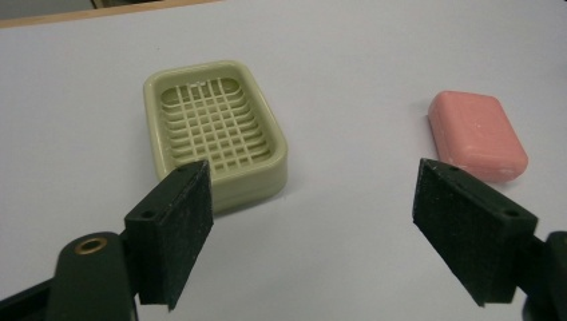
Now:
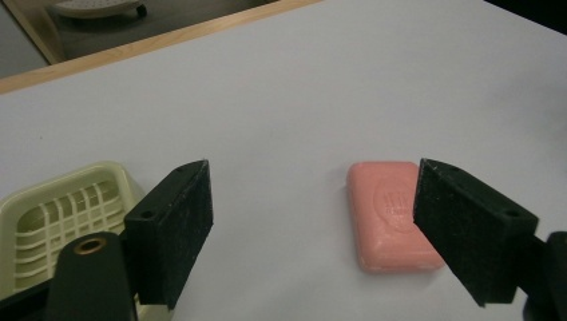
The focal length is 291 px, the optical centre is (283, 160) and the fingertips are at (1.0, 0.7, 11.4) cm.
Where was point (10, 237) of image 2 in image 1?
[158, 105]
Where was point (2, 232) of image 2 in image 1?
[153, 101]
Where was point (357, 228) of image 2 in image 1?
[444, 138]
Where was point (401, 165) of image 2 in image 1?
[483, 97]
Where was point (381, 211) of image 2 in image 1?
[469, 125]
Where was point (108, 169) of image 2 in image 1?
[235, 66]
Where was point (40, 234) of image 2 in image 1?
[179, 108]
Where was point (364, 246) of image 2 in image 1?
[453, 149]
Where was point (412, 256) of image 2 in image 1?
[496, 158]
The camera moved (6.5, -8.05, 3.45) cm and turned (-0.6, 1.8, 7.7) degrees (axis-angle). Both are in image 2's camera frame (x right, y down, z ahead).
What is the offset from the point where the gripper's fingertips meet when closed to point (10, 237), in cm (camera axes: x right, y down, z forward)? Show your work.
Match in image 1: (158, 105)
Lens distortion: small
With the camera's turn undone = (158, 105) rotated by (0.6, -1.8, -7.7) degrees = (140, 119)
Disparity in x = 140 - 10 = 130 px
Pixels from centre = 140 - 283 = -143 px
Depth = (focal length · move right - pixels from centre · move ahead) / disparity = (291 · 6.5 - (-143) · 3.45) / 130 = (1891.5 - (-493.35)) / 130 = 2384.85 / 130 = 18.3 cm
Right of the camera ≈ -17.4 cm
Down from the camera ≈ 4.9 cm
Offset = (right, down, depth) - fingertips = (-17.4, 4.9, 18.3) - (1.0, 0.7, 11.4) = (-18.4, 4.2, 6.9) cm
If I closed now, would that point be between the fingertips? no
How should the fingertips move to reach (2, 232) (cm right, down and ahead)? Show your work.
Match in image 1: (153, 101)
Lens distortion: small
With the camera's turn undone = (153, 101) rotated by (0.6, -1.8, -7.7) degrees = (135, 116)
Disparity in x = 135 - 2 = 133 px
Pixels from centre = 135 - 283 = -148 px
Depth = (focal length · move right - pixels from centre · move ahead) / disparity = (291 · 6.5 - (-148) · 3.45) / 133 = (1891.5 - (-510.6)) / 133 = 2402.1 / 133 = 18.1 cm
Right of the camera ≈ -17.7 cm
Down from the camera ≈ 4.4 cm
Offset = (right, down, depth) - fingertips = (-17.7, 4.4, 18.1) - (1.0, 0.7, 11.4) = (-18.7, 3.7, 6.7) cm
If I closed now, would that point be between the fingertips? no
